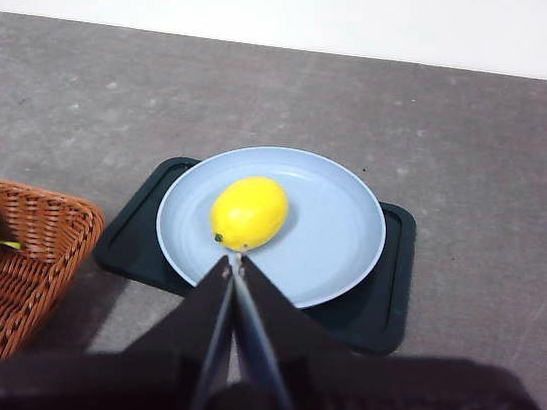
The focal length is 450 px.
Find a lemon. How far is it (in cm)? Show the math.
Location: (249, 213)
Edges: (219, 243), (278, 184)
Span in the image = sqrt((278 - 219)**2 + (243 - 184)**2) = 83 px
Actual span ~ 7.1 cm
Distance from the camera = focal length * actual span / span in the image = 450 * 7.1 / 83 = 38.5 cm
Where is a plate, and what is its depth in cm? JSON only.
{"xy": [338, 231], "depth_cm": 40.3}
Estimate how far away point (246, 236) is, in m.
0.36
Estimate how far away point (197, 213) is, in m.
0.42
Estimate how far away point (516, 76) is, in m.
0.65
